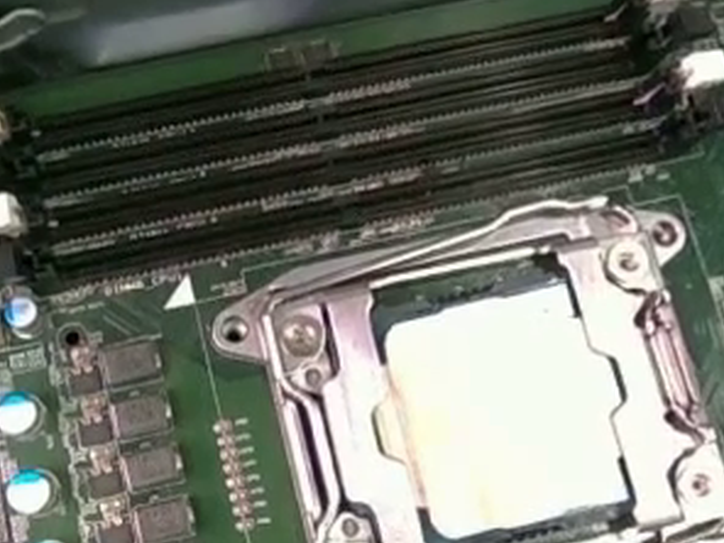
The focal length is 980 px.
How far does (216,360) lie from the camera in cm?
19.5

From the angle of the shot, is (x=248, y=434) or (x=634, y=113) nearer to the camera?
(x=248, y=434)

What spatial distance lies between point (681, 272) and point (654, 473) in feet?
0.146

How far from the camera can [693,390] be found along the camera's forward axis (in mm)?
202

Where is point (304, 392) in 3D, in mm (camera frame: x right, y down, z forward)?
(-12, 24, 192)

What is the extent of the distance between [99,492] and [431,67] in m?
0.113

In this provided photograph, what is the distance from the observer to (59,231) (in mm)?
192

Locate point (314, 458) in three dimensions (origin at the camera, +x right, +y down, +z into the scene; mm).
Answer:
(-10, 36, 190)

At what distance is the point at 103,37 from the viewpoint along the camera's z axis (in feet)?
0.667

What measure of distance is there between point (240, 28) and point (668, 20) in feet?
0.298

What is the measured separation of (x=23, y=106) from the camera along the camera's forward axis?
197 millimetres

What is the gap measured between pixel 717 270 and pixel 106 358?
0.426 ft

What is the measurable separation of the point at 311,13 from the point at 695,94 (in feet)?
0.271

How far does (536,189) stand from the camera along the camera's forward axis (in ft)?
0.698

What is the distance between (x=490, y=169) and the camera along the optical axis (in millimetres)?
210

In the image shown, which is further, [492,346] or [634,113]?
[634,113]

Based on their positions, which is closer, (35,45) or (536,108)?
(35,45)

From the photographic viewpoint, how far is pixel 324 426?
0.190m

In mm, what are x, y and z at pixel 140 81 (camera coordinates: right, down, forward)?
(-48, -41, 206)

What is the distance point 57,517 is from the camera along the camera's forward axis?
18.3 centimetres
